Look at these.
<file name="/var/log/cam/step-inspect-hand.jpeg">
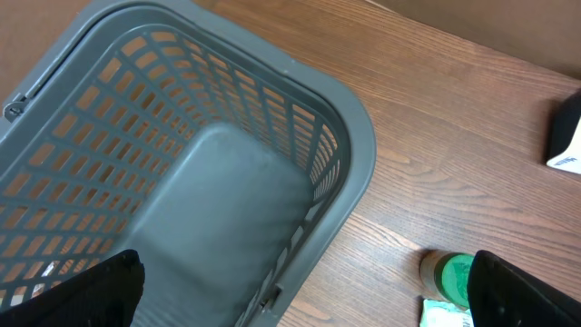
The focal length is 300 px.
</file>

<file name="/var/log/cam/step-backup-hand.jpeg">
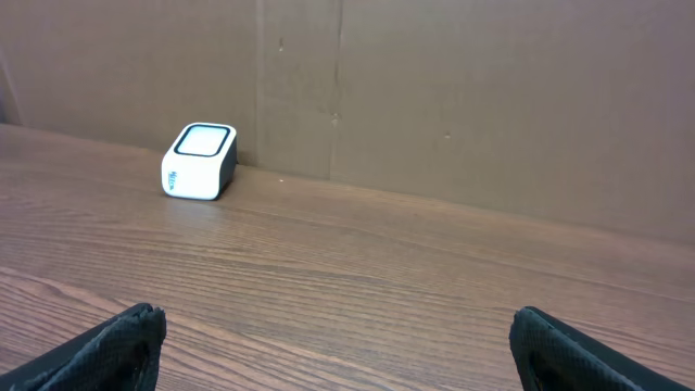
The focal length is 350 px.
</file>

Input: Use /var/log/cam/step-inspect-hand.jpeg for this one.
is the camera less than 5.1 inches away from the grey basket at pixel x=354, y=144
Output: no
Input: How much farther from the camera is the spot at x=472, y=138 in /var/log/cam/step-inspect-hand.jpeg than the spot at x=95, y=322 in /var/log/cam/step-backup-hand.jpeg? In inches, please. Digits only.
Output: 7.0
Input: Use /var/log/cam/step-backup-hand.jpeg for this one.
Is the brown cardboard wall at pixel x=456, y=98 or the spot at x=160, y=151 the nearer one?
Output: brown cardboard wall at pixel x=456, y=98
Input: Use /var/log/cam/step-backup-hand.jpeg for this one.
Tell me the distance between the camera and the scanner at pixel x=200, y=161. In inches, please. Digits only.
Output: 21.0
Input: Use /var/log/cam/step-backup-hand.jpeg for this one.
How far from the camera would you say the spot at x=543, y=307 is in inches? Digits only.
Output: 15.6
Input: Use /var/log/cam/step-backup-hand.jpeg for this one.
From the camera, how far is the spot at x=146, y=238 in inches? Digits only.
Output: 17.5
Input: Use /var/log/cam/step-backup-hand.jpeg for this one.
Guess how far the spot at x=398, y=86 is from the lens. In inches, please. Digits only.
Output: 22.6
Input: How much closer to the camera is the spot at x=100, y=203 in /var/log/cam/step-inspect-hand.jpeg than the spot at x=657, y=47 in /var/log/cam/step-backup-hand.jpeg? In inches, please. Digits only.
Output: 2.8
